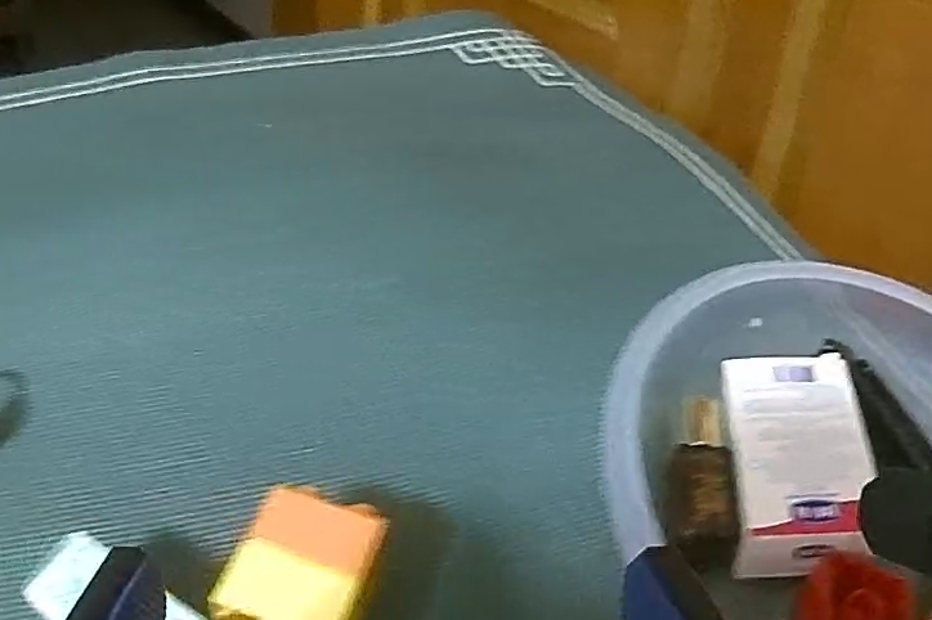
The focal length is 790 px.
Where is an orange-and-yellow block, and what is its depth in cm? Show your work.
Location: (288, 594)
Opposite edges: (232, 556), (360, 604)
Apparent span = √((360 − 232)² + (604 − 556)²) = 137 px
Physical span ≈ 3.4 cm
Depth = focal length × physical span / apparent span = 790 × 3.4 / 137 = 19.6 cm
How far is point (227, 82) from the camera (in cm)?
46.7
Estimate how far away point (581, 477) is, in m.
0.26
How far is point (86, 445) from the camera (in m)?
0.25
